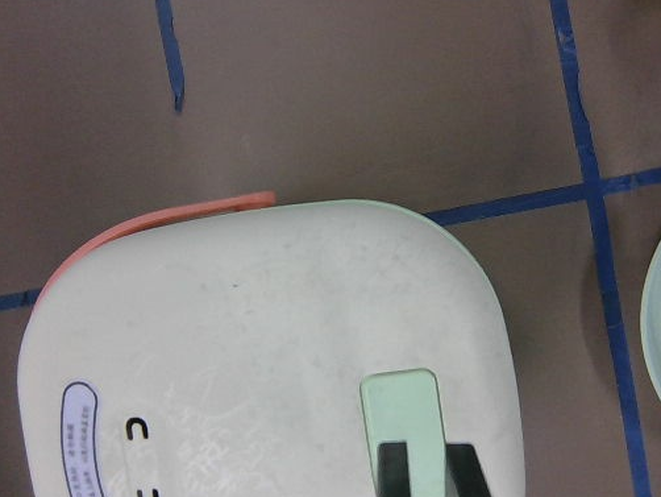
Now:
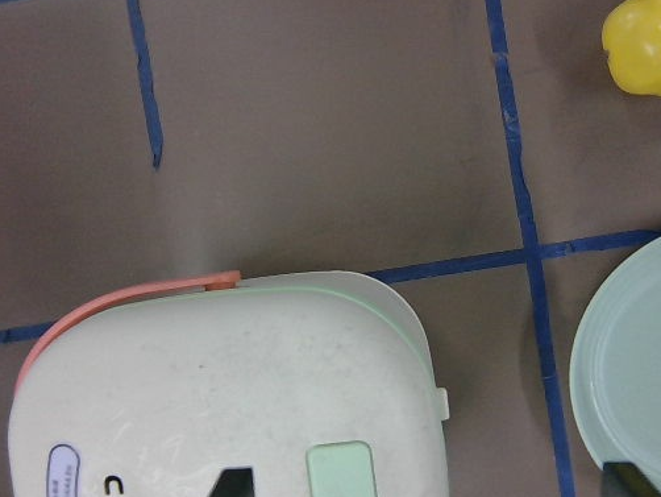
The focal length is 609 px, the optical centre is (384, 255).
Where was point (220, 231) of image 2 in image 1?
[248, 177]
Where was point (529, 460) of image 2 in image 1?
[595, 419]
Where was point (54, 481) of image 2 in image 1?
[69, 426]
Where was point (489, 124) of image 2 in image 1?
[541, 46]
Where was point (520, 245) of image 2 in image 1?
[579, 180]
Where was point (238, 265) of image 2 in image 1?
hidden
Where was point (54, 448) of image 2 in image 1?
[68, 387]
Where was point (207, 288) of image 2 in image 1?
[238, 208]
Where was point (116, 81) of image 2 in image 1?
[132, 18]
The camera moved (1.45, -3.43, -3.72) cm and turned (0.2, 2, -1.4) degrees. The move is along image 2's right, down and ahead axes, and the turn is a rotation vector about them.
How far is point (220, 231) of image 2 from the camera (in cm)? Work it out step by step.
In image 1: (248, 177)
Lens distortion: small
Corrected for the turn = (248, 177) rotated by (-0.2, -2, 1.4) degrees = (228, 175)
Disparity in y = 175 - 231 = -56 px
Pixels from centre = 175 - 255 = -80 px
Depth = (focal length · move down - pixels from centre · move ahead) / disparity = (609 · (-3.43) - (-80) · (-3.72)) / (-56) = (-2088.87 - 297.6) / (-56) = -2386.47 / (-56) = 42.6 cm
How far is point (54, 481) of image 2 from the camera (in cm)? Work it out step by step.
In image 1: (69, 426)
Lens distortion: small
Corrected for the turn = (69, 426) rotated by (-0.2, -2, 1.4) degrees = (37, 423)
Disparity in y = 423 - 481 = -58 px
Pixels from centre = 423 - 255 = 168 px
Depth = (focal length · move down - pixels from centre · move ahead) / disparity = (609 · (-3.43) - 168 · (-3.72)) / (-58) = (-2088.87 - (-624.96)) / (-58) = -1463.91 / (-58) = 25.2 cm
